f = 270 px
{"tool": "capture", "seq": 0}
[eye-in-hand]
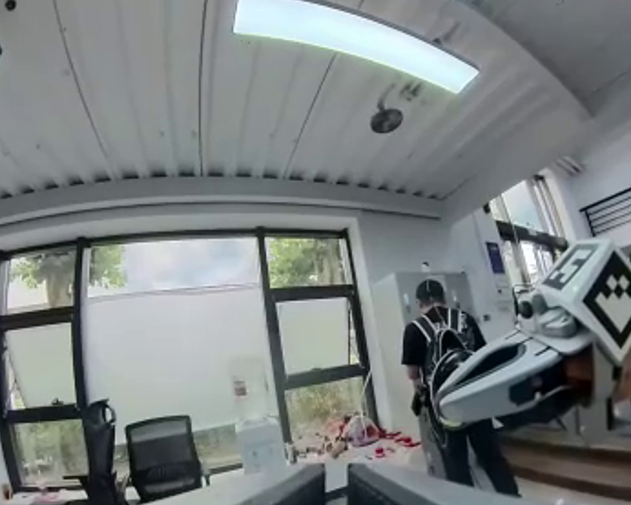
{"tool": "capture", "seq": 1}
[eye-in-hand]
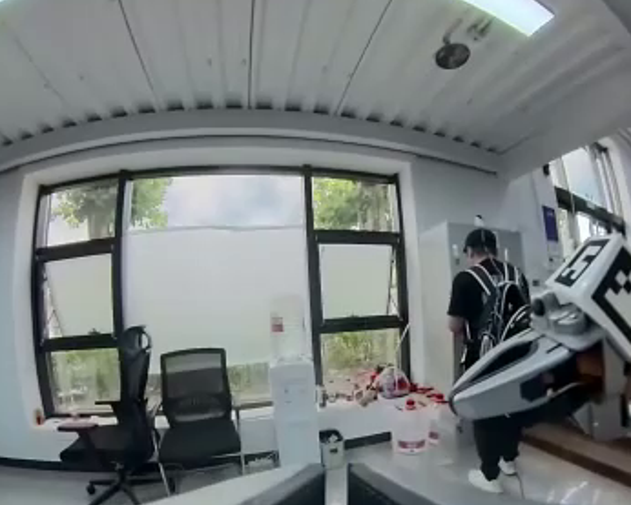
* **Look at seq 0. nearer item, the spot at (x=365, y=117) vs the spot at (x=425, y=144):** spot at (x=365, y=117)
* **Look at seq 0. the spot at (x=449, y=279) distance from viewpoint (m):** 2.40
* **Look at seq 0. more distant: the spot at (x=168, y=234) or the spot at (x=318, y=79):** spot at (x=168, y=234)
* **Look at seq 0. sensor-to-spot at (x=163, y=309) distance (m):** 2.25
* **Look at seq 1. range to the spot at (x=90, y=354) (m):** 2.00
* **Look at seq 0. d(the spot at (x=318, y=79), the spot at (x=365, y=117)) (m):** 0.50
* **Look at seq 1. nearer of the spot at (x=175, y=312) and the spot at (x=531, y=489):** spot at (x=531, y=489)
